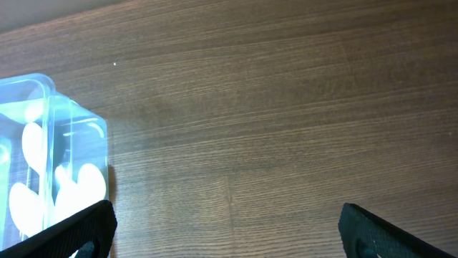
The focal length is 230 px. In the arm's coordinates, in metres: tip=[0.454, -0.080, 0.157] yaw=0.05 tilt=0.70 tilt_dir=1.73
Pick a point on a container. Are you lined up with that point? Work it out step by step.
Container: at (53, 132)
Going straight down, the gripper lands at: (241, 199)
Gap right in the image ≈ -0.225 m
Gap up in the image ≈ 0.074 m
Image right, in the arm's axes = (cos(yaw), sin(yaw)) = (cos(0.05), sin(0.05)) = (0.999, 0.050)
Image up, in the arm's axes = (-sin(yaw), cos(yaw)) = (-0.050, 0.999)
Move = gap right * image right + gap up * image up = -0.225 * (0.999, 0.050) + 0.074 * (-0.050, 0.999) = (-0.228, 0.063) m
Target = tip + move = (0.454, -0.080) + (-0.228, 0.063) = (0.226, -0.017) m
Length of the move = sqrt((-0.228)^2 + 0.063^2) = 0.237 m
Lined up (within 0.02 m)? 0.237 >= 0.02, so no
